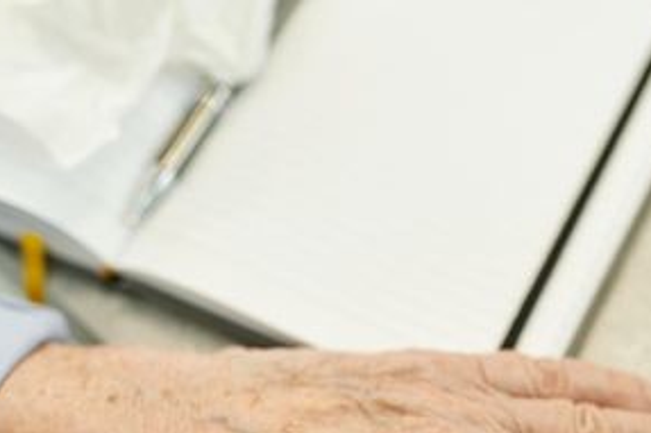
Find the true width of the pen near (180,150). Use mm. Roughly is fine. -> 12 mm
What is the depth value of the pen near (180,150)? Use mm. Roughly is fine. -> 705 mm
